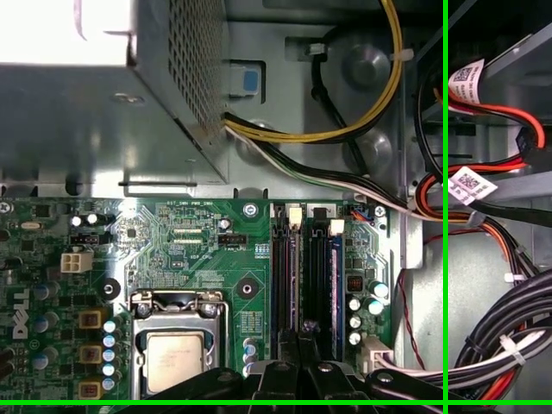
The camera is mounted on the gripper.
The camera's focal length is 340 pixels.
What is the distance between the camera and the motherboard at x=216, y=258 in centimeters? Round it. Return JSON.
{"answer_cm": 19}
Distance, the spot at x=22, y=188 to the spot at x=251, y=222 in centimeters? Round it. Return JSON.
{"answer_cm": 13}
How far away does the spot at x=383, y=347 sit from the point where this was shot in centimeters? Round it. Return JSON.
{"answer_cm": 17}
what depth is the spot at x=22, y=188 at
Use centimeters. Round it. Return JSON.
{"answer_cm": 19}
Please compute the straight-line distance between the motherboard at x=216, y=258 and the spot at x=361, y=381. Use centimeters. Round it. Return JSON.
{"answer_cm": 11}
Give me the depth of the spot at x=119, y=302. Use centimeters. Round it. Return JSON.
{"answer_cm": 18}
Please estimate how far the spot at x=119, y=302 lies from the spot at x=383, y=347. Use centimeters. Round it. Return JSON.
{"answer_cm": 14}
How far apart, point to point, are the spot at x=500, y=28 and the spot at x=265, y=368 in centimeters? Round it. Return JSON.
{"answer_cm": 15}
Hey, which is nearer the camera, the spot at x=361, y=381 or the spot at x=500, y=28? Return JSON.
{"answer": "spot at x=361, y=381"}
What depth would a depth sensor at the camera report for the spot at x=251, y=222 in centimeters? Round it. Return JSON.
{"answer_cm": 19}
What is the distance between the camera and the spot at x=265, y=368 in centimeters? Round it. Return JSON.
{"answer_cm": 11}
